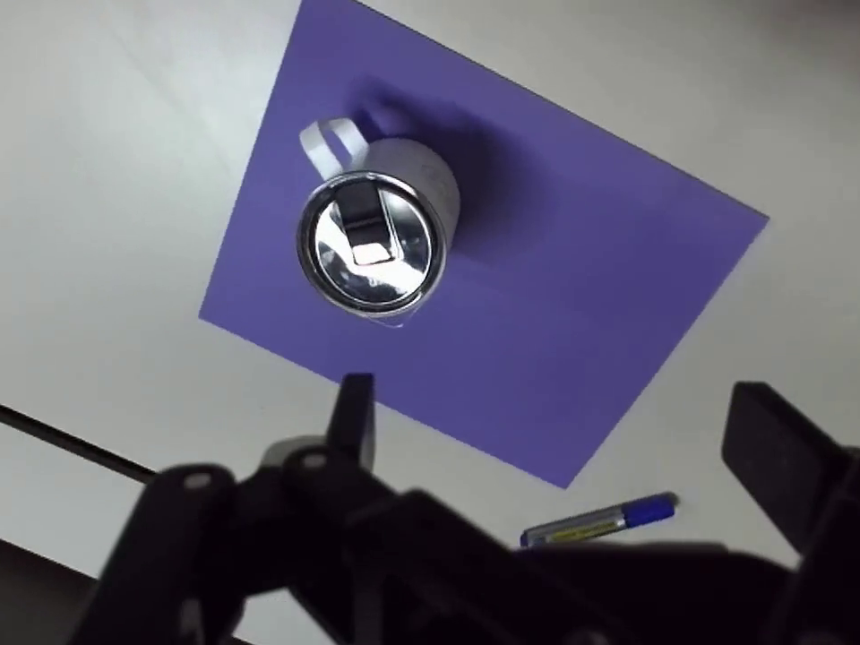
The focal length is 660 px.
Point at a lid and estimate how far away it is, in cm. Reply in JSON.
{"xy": [369, 238], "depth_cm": 37.0}
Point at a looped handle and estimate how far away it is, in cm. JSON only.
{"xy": [330, 167], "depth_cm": 36.5}
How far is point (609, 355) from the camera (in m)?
0.494
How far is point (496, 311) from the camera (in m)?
0.488
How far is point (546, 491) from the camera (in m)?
0.558
